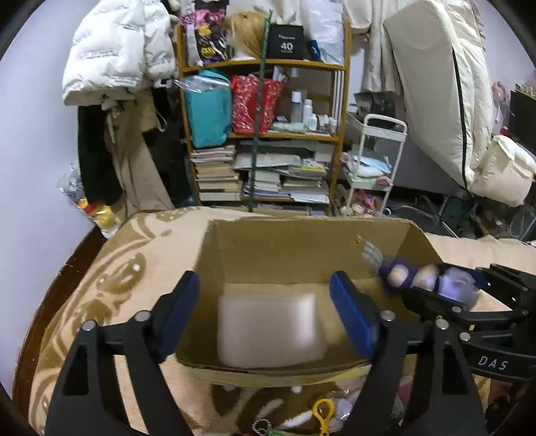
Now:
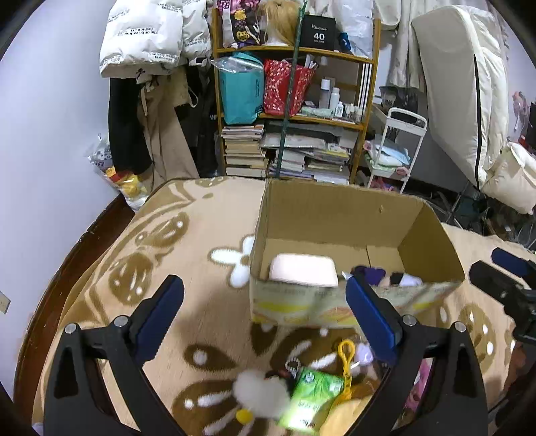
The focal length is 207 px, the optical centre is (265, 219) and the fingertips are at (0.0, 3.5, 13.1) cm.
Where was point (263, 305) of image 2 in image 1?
[213, 374]
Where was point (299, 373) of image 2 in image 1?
[270, 433]
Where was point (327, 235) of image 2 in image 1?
[295, 274]
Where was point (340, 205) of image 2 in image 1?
[308, 238]
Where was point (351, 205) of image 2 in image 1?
[321, 237]
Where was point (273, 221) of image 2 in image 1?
[228, 265]
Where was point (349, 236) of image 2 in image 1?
[323, 271]
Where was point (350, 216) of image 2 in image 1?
[321, 250]
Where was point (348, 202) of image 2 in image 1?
[317, 234]
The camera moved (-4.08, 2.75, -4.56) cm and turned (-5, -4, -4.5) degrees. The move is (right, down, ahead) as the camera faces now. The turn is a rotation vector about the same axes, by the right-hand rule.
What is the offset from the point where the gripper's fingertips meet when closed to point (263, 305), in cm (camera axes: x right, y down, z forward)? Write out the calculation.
Same point in image 1: (213, 374)
Lens distortion: too large to triangulate
Estimated depth ≈ 18.3 cm
Right of the camera ≈ -0.1 cm
Down from the camera ≈ 8.1 cm
From the fingertips = (right, down, depth) - fingertips = (-0.1, 8.1, 18.3) - (0.0, 3.5, 13.1) = (-0.1, 4.6, 5.2) cm
Would the fingertips close on that exact spot? no
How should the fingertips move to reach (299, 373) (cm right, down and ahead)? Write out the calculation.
Same point in image 1: (270, 433)
Lens distortion: too large to triangulate
Estimated depth ≈ 17.3 cm
Right of the camera ≈ 3.7 cm
Down from the camera ≈ 16.4 cm
From the fingertips = (right, down, depth) - fingertips = (3.7, 16.4, 17.3) - (0.0, 3.5, 13.1) = (3.7, 12.9, 4.2) cm
Would the fingertips close on that exact spot? no
